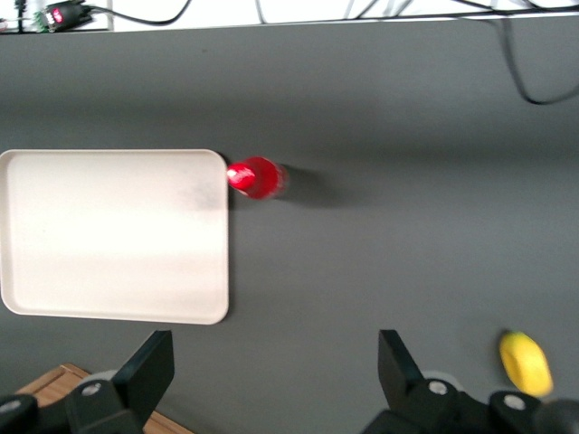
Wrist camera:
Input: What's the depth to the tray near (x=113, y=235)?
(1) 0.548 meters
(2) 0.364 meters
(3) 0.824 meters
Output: 1
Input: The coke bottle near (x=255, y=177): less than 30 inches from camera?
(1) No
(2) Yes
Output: 2
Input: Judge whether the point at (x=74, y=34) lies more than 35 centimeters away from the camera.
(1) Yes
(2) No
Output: 1
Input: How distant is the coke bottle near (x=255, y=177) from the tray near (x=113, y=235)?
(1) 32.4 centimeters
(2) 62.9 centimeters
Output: 1
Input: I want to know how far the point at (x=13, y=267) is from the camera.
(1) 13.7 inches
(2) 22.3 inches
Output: 2
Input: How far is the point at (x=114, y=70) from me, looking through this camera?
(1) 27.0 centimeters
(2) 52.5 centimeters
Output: 2
